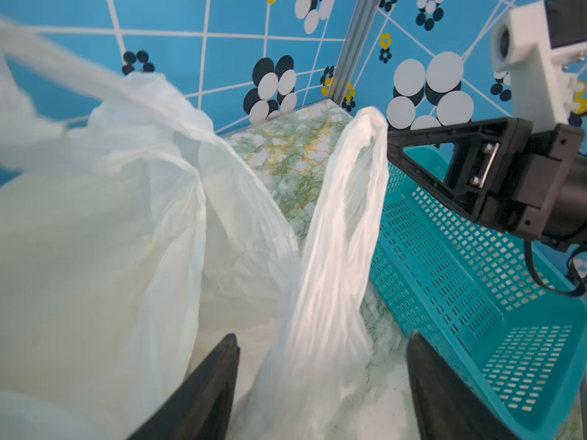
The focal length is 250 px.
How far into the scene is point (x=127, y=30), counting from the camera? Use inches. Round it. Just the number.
12
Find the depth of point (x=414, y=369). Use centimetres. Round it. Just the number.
8
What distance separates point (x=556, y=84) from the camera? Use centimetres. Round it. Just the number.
13
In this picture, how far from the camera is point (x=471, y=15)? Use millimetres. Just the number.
418
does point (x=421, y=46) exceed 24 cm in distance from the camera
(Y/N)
Y
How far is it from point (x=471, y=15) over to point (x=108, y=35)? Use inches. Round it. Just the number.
23
